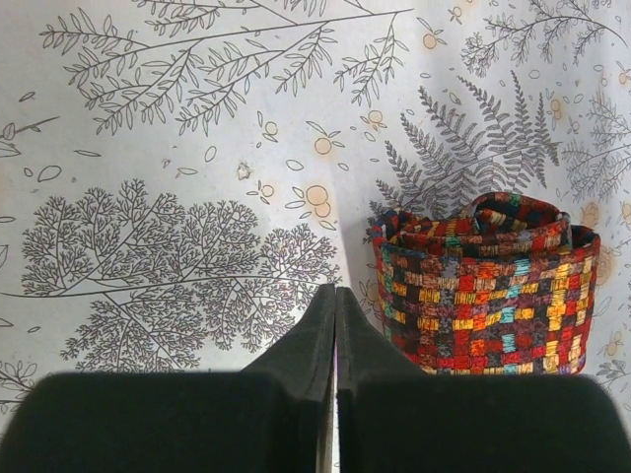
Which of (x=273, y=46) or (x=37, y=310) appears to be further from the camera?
(x=273, y=46)

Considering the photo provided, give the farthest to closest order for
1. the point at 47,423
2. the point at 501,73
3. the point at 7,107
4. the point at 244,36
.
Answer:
the point at 501,73 → the point at 244,36 → the point at 7,107 → the point at 47,423

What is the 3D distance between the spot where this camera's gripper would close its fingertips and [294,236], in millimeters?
60

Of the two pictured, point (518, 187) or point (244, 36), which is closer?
point (244, 36)

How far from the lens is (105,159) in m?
0.171

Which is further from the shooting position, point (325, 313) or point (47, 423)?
point (325, 313)

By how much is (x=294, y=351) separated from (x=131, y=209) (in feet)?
0.380

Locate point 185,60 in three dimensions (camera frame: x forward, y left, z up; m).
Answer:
(0.180, 0.053, 0.073)

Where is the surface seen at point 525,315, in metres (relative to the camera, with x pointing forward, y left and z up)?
(0.175, -0.091, -0.034)

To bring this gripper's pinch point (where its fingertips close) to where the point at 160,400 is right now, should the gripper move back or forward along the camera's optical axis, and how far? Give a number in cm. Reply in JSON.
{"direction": "back", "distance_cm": 11.6}

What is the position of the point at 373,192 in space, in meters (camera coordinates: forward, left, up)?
(0.218, -0.030, 0.023)

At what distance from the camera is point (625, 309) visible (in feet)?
1.019

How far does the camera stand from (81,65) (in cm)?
16.6

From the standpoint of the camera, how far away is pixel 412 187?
0.227 metres

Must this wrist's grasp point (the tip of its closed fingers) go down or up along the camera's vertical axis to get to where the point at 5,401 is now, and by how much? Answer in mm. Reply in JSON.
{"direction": "down", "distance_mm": 41}

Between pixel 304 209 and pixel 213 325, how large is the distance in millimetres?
67

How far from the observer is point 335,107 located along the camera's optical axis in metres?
0.207

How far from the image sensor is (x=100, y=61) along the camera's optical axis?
168 mm

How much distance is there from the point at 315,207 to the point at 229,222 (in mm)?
42

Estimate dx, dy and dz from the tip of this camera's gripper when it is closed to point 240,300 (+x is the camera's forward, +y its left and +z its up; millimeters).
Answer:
(45, 42, -8)

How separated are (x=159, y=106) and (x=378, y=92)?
4.15 inches

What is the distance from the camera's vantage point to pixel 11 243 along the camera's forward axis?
0.160m

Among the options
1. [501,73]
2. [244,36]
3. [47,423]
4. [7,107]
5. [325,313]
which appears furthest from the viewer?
[501,73]

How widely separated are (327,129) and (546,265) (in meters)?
0.116

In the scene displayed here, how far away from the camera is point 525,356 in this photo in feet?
0.594

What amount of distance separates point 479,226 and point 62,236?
175mm

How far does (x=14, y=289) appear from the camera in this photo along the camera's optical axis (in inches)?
6.36
